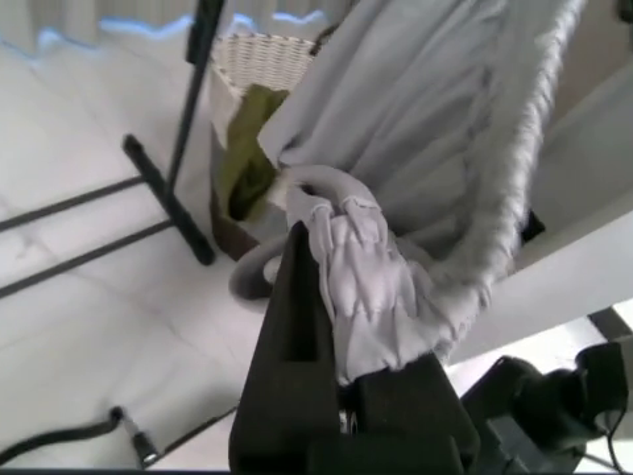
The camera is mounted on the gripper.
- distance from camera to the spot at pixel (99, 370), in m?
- 0.830 metres.
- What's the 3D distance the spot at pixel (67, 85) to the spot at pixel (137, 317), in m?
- 0.691 metres.
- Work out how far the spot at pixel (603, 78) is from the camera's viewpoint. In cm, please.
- 115.0 centimetres.
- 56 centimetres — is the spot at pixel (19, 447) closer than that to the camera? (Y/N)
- N.
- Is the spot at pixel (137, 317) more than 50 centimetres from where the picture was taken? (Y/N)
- Y.
